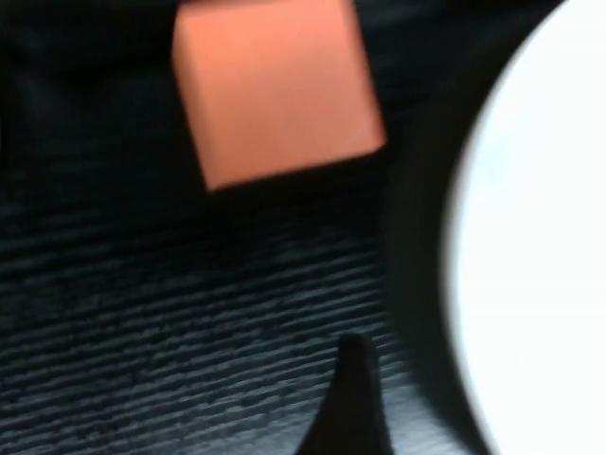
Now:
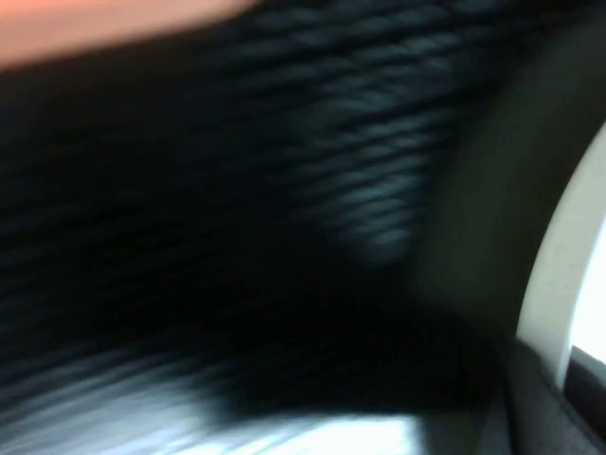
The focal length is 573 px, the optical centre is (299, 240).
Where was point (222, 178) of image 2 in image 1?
[336, 254]
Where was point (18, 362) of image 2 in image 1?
[214, 356]
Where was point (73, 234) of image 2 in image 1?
[250, 283]
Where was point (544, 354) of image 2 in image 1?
moved
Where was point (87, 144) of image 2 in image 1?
[262, 231]
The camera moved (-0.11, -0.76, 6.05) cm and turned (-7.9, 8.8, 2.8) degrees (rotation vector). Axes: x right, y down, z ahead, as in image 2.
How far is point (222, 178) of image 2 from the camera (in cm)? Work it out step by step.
Same point in image 1: (336, 254)
Lens distortion: small
Corrected for the turn = (336, 254) rotated by (7.9, -8.8, -2.8) degrees = (246, 175)
Parallax in x = 246 − 222 = 24 px
Pixels from centre = 246 − 299 = -53 px
Depth = (focal length × move right − pixels from centre × move ahead) / parallax = (573 × (-0.11) − (-53) × 6.05) / 24 = (-63.03 − (-320.65)) / 24 = 257.62 / 24 = 10.7 cm
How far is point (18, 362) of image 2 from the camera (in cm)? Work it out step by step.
Same point in image 1: (214, 356)
Lens distortion: small
Corrected for the turn = (214, 356) rotated by (7.9, -8.8, -2.8) degrees = (128, 284)
Parallax in x = 128 − 18 = 110 px
Pixels from centre = 128 − 299 = -171 px
Depth = (focal length × move right − pixels from centre × move ahead) / parallax = (573 × (-0.11) − (-171) × 6.05) / 110 = (-63.03 − (-1034.55)) / 110 = 971.52 / 110 = 8.8 cm
